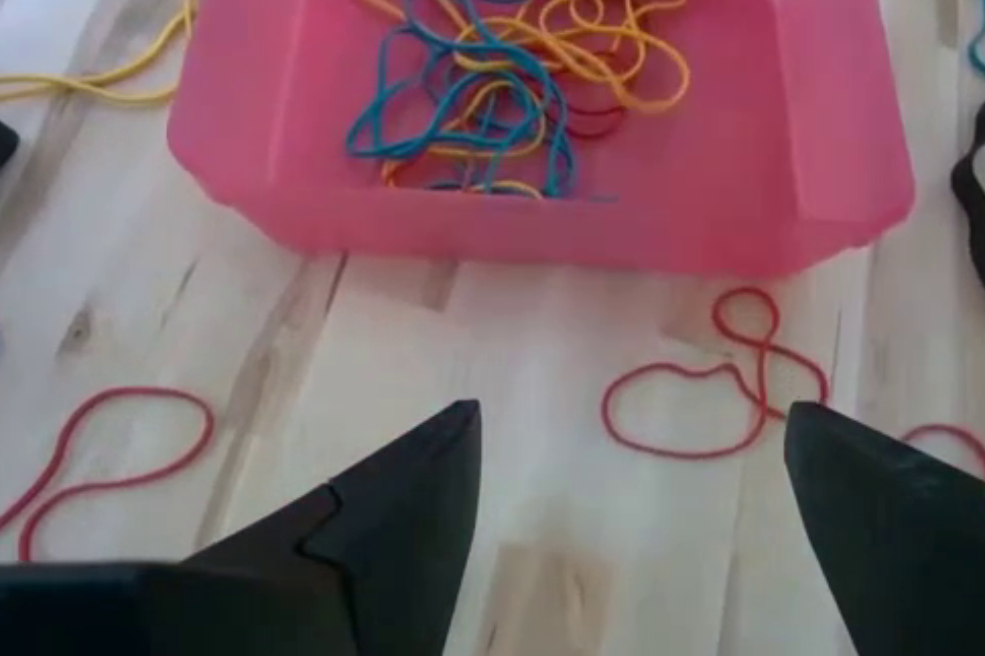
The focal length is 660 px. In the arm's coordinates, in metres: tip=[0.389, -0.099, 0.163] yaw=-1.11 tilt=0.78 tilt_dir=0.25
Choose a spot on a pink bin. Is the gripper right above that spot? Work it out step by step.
Pink bin: at (738, 185)
Where the gripper would land: (526, 522)
Offset right in the picture ≈ 0.091 m
Offset up in the picture ≈ 0.149 m
Picture right, in the arm's axes = (cos(yaw), sin(yaw)) = (cos(-1.11), sin(-1.11)) = (0.445, -0.896)
Picture up, in the arm's axes = (-sin(yaw), cos(yaw)) = (0.896, 0.445)
Move = offset right * picture right + offset up * picture up = 0.091 * (0.445, -0.896) + 0.149 * (0.896, 0.445) = (0.174, -0.015) m
Target = tip + move = (0.389, -0.099) + (0.174, -0.015) = (0.563, -0.114) m
Distance to move = sqrt(0.174^2 + (-0.015)^2) = 0.175 m
Lined up (within 0.02 m)? 0.175 >= 0.02, so no
